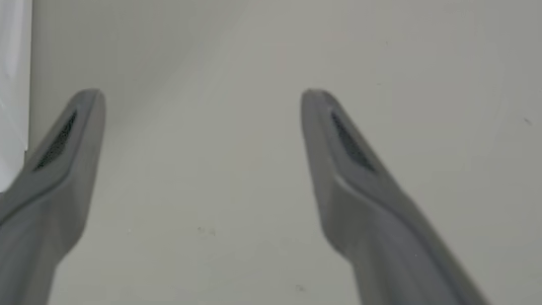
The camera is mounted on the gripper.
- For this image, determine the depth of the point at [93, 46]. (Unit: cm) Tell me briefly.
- The depth of the point at [93, 46] is 59.9cm.
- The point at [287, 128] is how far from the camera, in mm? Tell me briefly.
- Along the camera's viewing axis, the point at [287, 128] is 568mm out.
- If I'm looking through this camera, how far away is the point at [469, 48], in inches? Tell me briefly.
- The point at [469, 48] sits 25.5in from the camera.
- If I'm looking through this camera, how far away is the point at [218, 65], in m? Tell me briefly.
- The range from the camera to the point at [218, 65] is 0.601m.
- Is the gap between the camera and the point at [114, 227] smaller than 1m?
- yes
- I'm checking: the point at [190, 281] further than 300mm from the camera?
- yes
